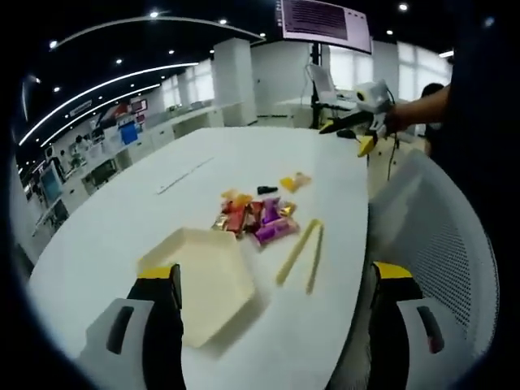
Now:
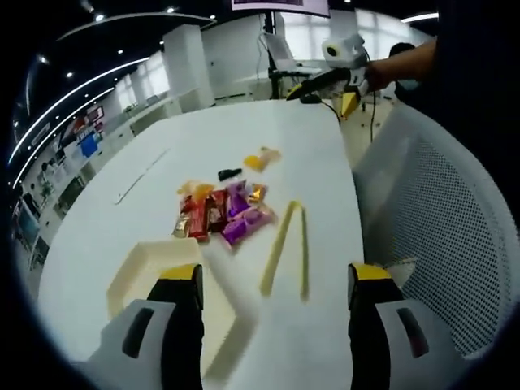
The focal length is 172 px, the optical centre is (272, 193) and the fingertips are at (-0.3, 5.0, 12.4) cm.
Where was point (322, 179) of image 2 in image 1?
[343, 206]
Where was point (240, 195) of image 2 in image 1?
[274, 208]
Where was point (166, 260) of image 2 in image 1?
[201, 246]
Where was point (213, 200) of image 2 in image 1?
[250, 208]
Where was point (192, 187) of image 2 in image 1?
[234, 194]
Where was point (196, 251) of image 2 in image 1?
[230, 243]
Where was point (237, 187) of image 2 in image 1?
[272, 201]
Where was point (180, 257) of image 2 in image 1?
[215, 245]
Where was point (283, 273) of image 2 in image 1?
[296, 271]
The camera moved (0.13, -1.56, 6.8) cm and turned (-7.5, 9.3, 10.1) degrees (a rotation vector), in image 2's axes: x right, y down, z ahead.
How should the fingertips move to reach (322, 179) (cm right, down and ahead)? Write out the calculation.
Same point in image 1: (343, 206)
Lens distortion: too large to triangulate
Depth by eye ~ 30.9 cm
Right of the camera ~ 9.5 cm
Down from the camera ~ -2.7 cm
Offset = (right, down, depth) - fingertips = (9.5, -2.7, 30.9) - (-0.3, 5.0, 12.4) = (9.8, -7.7, 18.5) cm
Would the fingertips close on that exact spot? no
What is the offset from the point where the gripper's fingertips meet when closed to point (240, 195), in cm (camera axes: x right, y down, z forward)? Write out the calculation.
Same point in image 1: (274, 208)
Lens distortion: small
Corrected for the turn = (274, 208) rotated by (7.5, -9.3, -10.1) degrees = (247, 187)
Parallax in y = 187 - 195 = -8 px, too small to triangulate
Depth by eye ~ 27.8 cm
Right of the camera = (x - centre x) * depth / focal length = (240 - 272) * 27.8 / 172 = -5.2 cm
Down from the camera = (y - centre y) * depth / focal length = (195 - 193) * 27.8 / 172 = 0.3 cm
Offset = (right, down, depth) - fingertips = (-5.2, 0.3, 27.8) - (-0.3, 5.0, 12.4) = (-4.9, -4.7, 15.4) cm
Would the fingertips close on that exact spot? no
